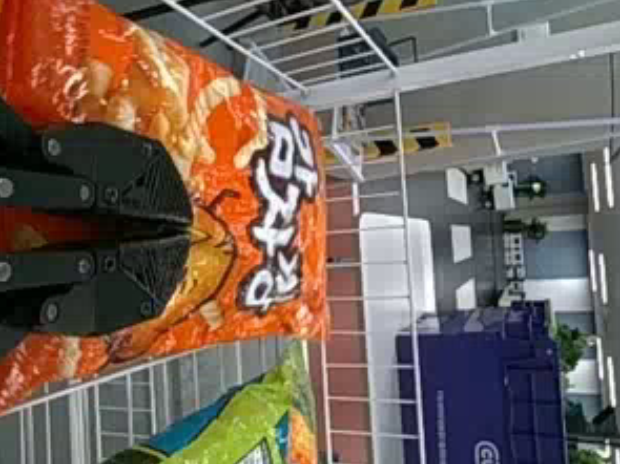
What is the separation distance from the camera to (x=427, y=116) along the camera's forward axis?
6.611 feet

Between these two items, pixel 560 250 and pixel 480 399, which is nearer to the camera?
pixel 480 399

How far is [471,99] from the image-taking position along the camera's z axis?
191.3 centimetres

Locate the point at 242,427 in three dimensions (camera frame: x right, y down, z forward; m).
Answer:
(-0.035, 0.103, 0.244)

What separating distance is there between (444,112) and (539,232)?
8652mm

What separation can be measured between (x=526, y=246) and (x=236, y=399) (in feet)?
34.027

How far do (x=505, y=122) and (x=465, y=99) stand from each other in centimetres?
19.8

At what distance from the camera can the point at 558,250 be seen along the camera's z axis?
928.1cm

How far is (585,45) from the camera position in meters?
0.287

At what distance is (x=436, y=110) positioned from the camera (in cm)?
199.2

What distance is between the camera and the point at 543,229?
9.391 metres

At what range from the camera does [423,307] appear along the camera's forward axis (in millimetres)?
1136

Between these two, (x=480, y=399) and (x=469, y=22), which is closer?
(x=480, y=399)

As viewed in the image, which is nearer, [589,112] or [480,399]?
[480,399]

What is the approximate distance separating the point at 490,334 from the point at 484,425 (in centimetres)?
18.3

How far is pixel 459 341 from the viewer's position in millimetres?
916

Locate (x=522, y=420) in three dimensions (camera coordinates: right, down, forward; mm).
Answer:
(412, 368, 853)

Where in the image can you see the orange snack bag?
[223,127]
